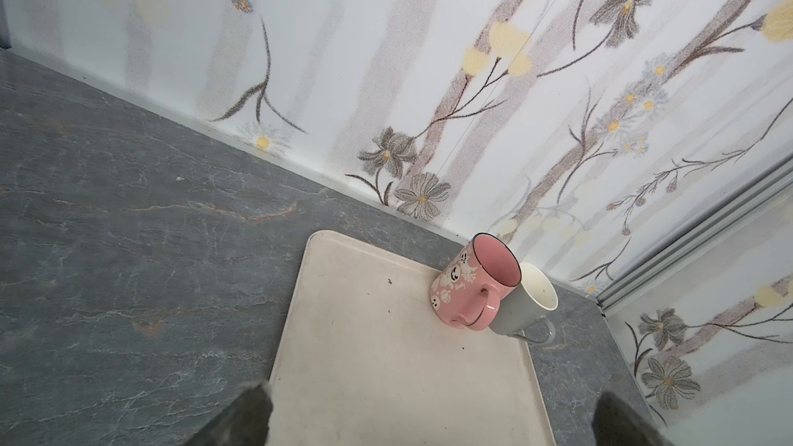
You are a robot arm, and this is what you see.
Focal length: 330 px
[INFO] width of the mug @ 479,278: 9 cm
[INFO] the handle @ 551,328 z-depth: 47 cm
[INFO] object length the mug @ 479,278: 14 cm
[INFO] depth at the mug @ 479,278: 43 cm
